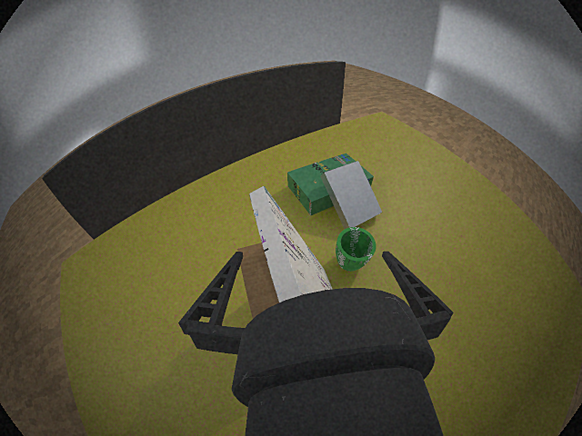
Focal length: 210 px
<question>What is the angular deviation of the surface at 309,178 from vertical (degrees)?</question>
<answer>90</answer>
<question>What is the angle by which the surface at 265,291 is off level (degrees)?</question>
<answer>0</answer>
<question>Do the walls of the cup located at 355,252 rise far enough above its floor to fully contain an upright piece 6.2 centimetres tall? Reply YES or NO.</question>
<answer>NO</answer>
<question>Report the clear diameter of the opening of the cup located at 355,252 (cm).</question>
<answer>4.1</answer>
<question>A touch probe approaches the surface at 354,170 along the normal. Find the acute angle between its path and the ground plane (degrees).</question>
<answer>57</answer>
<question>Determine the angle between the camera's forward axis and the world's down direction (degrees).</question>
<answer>39</answer>
